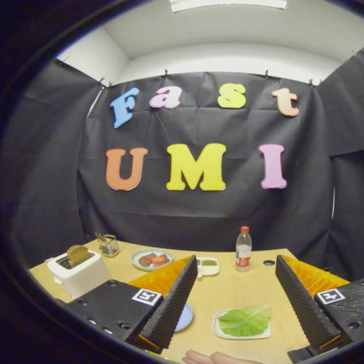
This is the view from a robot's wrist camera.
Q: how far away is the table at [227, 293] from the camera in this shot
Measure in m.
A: 0.410
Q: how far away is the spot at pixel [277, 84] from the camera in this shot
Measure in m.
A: 0.863
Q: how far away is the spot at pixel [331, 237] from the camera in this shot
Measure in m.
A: 0.633
